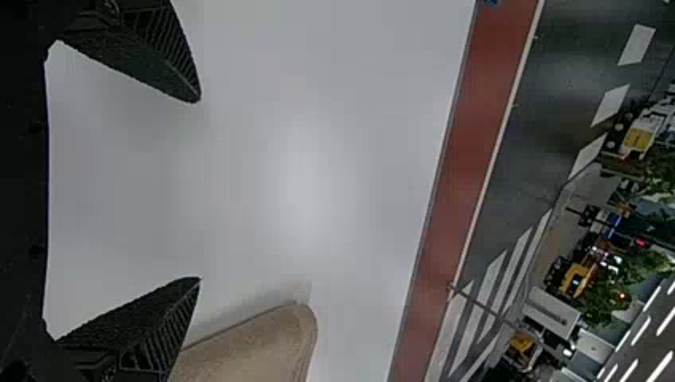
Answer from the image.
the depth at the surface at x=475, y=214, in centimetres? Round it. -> 325
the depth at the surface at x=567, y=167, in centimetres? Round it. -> 538
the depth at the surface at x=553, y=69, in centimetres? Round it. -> 321
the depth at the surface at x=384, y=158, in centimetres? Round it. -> 41
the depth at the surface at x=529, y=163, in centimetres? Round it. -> 383
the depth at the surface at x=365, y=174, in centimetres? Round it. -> 40
